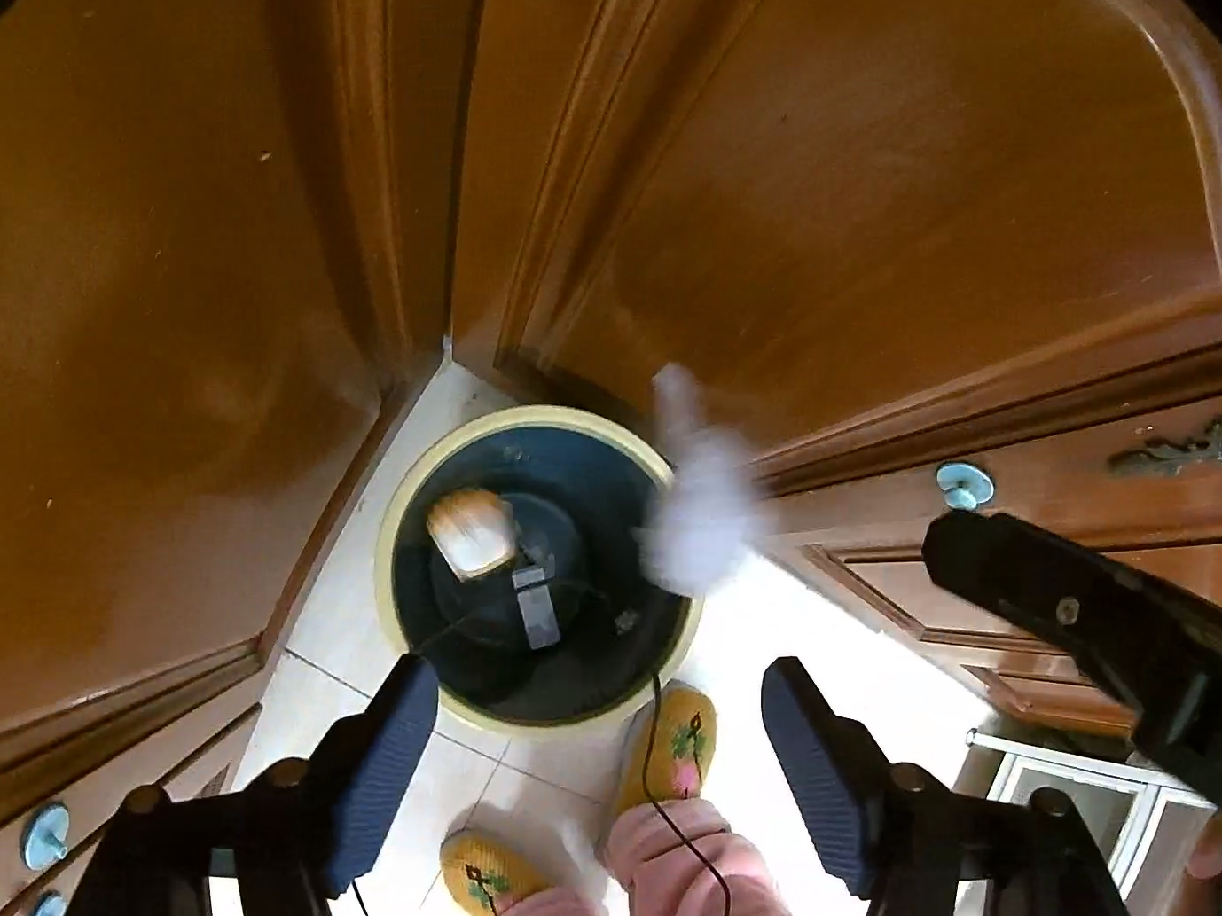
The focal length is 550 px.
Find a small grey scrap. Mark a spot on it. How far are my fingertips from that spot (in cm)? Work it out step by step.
Where the fingertips would meet: pixel (590, 666), depth ≈ 13.1 cm
Small grey scrap: pixel (534, 612), depth ≈ 55.3 cm
Forward = object depth - fingertip depth = 55.3 - 13.1 = 42.2 cm
Right of the fingertips ≈ -5.8 cm
Down from the fingertips ≈ 5.6 cm
Total distance = sqrt(forward^2 + right^2 + down^2) = sqrt(42.2^2 + (-5.8)^2 + 5.6^2) = 43.0 cm
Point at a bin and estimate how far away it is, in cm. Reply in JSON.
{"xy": [410, 492], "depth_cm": 36.9}
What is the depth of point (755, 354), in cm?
30.0
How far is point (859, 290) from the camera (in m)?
0.209
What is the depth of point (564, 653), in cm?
53.8
